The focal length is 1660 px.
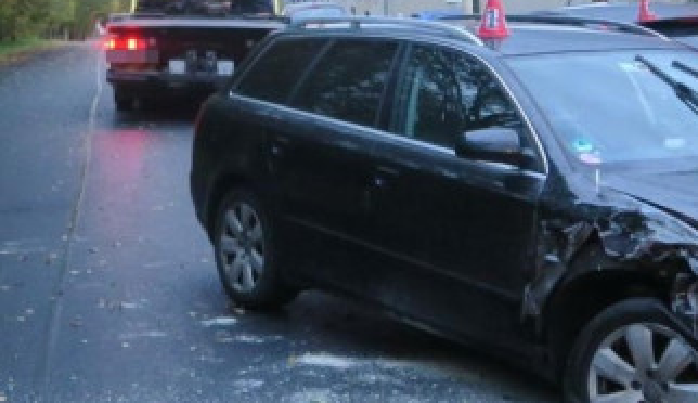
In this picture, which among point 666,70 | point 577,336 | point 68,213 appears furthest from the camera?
point 68,213

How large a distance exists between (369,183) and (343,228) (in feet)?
1.11

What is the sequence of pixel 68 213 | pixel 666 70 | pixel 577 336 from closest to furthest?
pixel 577 336, pixel 666 70, pixel 68 213

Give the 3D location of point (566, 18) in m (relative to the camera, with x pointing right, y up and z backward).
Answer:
(1.59, 1.34, -12.01)

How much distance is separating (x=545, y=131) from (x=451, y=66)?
87cm

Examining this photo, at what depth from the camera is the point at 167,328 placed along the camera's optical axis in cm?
860

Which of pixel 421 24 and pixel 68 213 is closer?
pixel 421 24

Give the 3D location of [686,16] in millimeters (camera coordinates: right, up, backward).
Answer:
(2625, 1444, -12736)

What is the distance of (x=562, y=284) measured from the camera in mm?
6156

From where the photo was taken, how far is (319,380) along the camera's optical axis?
24.1ft

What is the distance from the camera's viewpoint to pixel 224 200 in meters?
9.14

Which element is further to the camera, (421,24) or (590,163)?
(421,24)

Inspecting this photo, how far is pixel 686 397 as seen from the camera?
5.64 meters

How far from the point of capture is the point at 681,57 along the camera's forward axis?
749 centimetres

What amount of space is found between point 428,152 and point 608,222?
1371 mm

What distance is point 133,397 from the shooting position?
7.15 metres

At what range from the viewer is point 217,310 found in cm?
900

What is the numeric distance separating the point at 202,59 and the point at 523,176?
15.4m

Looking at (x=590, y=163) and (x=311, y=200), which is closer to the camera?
(x=590, y=163)

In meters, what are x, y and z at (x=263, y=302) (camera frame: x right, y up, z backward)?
(-0.44, -0.52, -8.70)

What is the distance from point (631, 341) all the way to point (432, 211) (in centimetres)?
145

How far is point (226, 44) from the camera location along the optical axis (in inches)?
848

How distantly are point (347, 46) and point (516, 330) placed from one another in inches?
91.2
